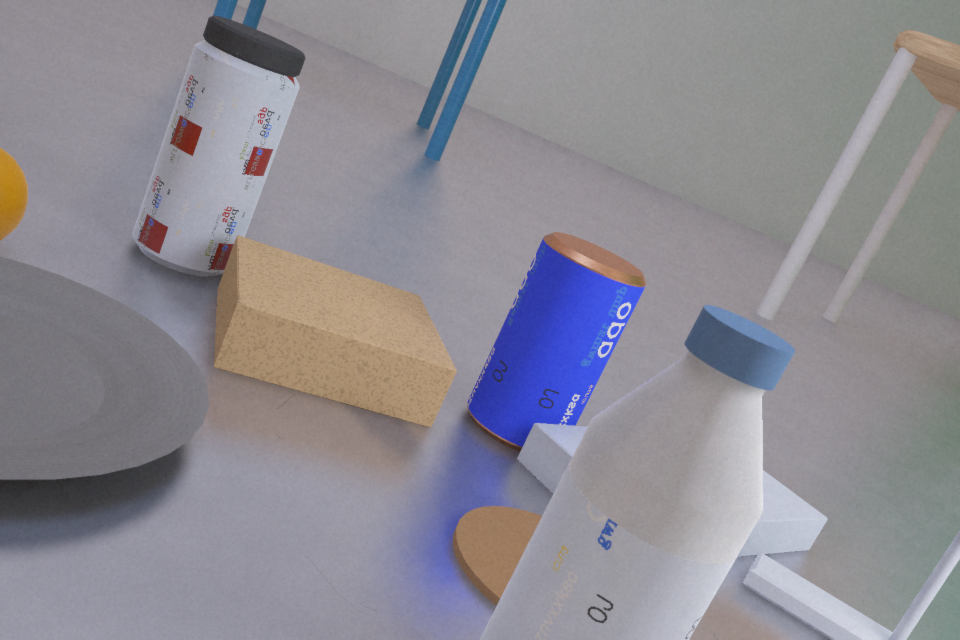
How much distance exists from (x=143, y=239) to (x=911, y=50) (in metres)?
1.15

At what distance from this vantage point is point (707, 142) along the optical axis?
3.09 m

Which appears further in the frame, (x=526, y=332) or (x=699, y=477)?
(x=526, y=332)

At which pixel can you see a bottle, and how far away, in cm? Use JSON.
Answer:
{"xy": [653, 498], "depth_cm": 26.9}

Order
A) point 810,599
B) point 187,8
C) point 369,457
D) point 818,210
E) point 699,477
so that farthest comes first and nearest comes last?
point 187,8 → point 818,210 → point 810,599 → point 369,457 → point 699,477

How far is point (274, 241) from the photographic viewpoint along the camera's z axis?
28.87 inches

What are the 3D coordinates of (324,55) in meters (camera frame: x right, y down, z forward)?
(-0.409, -0.696, 2.451)

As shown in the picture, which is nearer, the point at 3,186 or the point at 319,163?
the point at 3,186

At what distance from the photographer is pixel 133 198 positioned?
68.5 centimetres

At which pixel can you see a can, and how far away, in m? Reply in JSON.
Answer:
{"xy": [555, 339], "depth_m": 0.527}

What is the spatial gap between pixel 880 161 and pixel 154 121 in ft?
9.27

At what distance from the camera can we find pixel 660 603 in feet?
0.91

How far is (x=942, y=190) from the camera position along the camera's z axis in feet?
10.60

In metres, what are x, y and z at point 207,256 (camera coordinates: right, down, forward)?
(-0.171, -0.040, 0.585)

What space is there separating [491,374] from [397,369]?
0.07 metres

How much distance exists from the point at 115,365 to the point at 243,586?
0.478ft

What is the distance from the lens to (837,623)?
0.49 m

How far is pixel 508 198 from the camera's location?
1.47 m

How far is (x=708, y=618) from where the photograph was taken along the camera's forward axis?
1.500 ft
